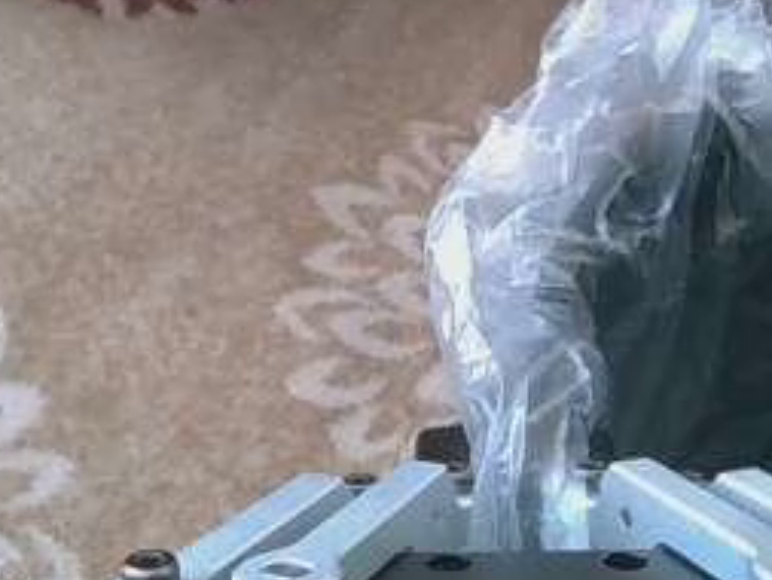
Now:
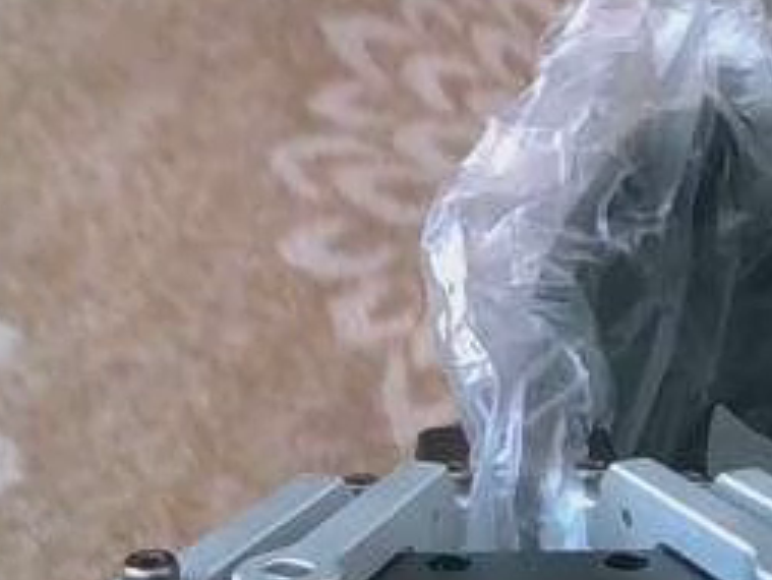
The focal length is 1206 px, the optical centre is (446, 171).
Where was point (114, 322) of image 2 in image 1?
[153, 451]
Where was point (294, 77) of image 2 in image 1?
[292, 239]
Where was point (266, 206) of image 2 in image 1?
[274, 349]
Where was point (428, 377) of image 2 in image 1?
hidden
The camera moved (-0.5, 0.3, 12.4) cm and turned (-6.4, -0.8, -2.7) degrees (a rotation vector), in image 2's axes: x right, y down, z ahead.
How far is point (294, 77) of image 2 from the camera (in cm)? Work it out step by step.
Match in image 1: (292, 239)
Lens distortion: small
With the camera's turn undone = (292, 239) rotated by (6.4, 0.8, 2.7) degrees = (309, 97)
Shift in y = 97 - 77 = 20 px
Pixels from centre = 97 - 171 = -74 px
Depth = (focal length * move down - pixels from centre * move ahead) / shift = (1206 * 0.3 - (-74) * 12.4) / 20 = (361.8 - (-917.6)) / 20 = 1279.4 / 20 = 64.0 cm
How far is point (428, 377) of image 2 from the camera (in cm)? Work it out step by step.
Match in image 1: hidden, so can't triangulate
Depth by eye: about 55.1 cm
